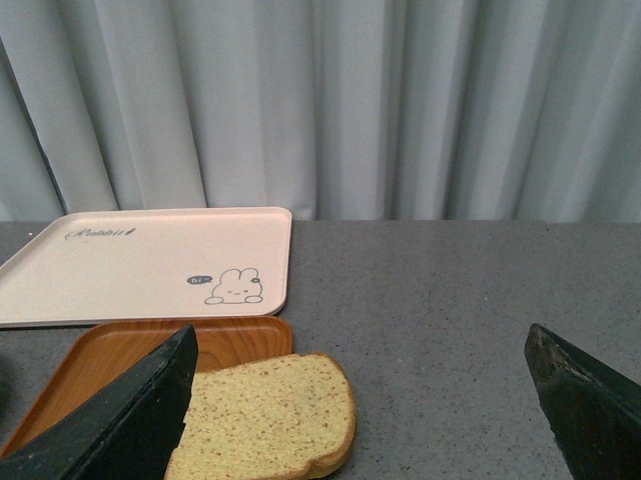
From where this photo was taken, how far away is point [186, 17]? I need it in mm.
510 mm.
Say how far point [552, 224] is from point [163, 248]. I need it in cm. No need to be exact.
60 cm.
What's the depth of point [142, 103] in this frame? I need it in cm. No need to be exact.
55 cm.
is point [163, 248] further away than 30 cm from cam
Yes.
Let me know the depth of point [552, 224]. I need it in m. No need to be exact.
0.63 m.
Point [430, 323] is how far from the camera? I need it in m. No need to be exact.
0.44 m.
